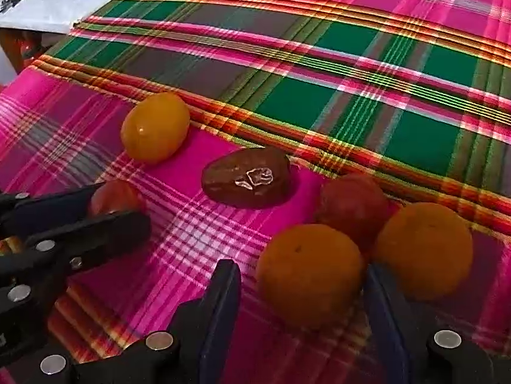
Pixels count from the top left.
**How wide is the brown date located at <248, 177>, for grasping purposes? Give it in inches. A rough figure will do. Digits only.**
1

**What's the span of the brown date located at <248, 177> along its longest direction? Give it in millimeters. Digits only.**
41

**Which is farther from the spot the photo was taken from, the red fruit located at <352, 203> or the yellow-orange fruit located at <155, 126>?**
yellow-orange fruit

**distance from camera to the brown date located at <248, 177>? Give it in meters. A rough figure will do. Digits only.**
0.15

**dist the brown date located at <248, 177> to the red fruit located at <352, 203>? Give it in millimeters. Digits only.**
44

